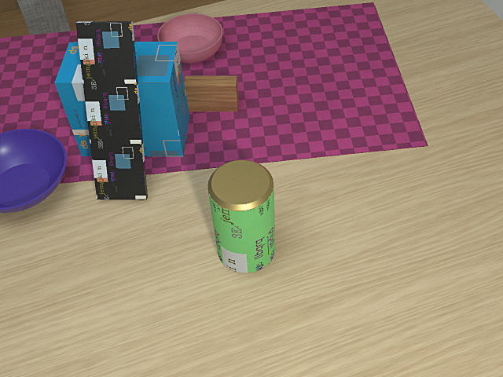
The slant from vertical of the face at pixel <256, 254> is 0°.
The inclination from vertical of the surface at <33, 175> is 90°.
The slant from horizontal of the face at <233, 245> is 90°.
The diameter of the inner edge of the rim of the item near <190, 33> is 9 cm.
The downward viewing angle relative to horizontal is 50°.
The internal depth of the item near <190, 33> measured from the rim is 3 cm.
